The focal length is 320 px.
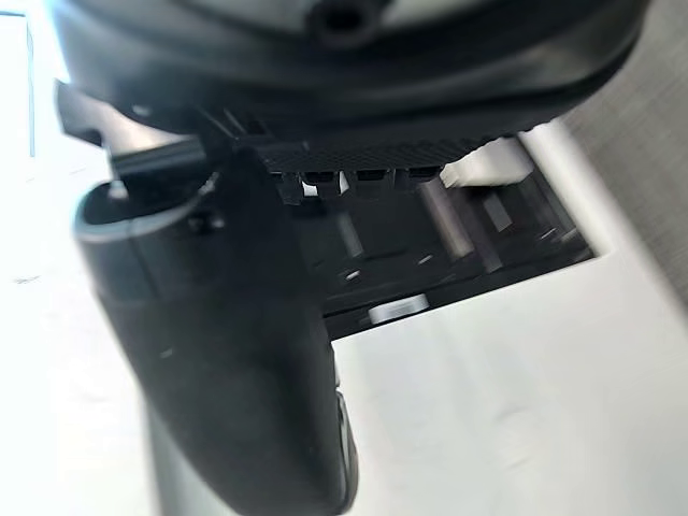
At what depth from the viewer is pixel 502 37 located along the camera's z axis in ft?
0.130

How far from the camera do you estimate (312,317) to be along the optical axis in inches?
2.65

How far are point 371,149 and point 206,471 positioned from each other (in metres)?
0.071

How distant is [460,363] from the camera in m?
0.311

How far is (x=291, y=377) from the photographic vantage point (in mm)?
60

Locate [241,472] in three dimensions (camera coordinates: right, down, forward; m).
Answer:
(-0.021, 0.041, 0.063)

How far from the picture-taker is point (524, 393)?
1.065ft

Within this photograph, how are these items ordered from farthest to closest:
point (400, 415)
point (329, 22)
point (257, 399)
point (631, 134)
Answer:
point (631, 134), point (400, 415), point (257, 399), point (329, 22)

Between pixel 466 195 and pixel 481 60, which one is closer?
pixel 481 60

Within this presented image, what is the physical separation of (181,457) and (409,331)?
0.654ft

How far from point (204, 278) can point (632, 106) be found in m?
0.759

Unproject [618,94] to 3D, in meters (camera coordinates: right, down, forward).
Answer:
(0.471, -0.292, 0.561)

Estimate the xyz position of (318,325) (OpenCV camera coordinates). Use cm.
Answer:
(-0.7, 1.4, 7.2)

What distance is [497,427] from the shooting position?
0.295 m

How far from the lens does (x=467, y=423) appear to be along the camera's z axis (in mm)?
285

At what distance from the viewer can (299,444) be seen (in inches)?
2.54

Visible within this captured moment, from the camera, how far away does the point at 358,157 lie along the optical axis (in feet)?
0.229

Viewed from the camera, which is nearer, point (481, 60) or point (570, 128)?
point (481, 60)

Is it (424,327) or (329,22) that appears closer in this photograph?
(329,22)

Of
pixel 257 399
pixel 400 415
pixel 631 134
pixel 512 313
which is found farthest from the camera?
pixel 631 134

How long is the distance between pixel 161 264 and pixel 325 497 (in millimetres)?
62

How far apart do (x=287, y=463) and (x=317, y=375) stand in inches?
0.71

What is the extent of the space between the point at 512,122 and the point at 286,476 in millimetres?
79
